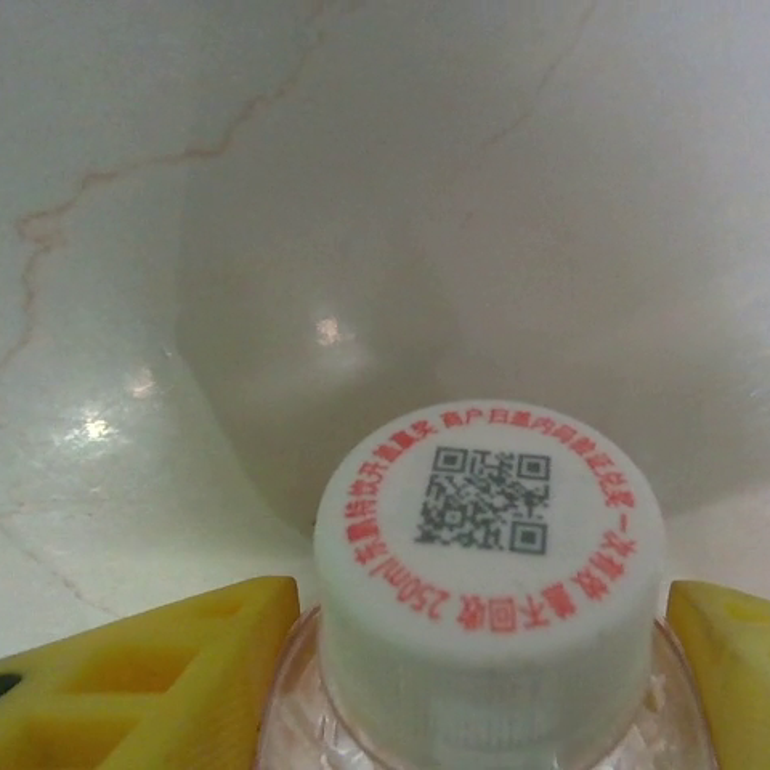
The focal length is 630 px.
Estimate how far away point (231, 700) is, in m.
0.069
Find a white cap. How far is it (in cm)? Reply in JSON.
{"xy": [491, 536], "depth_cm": 6.7}
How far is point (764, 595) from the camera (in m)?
0.118
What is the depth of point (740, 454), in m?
0.092
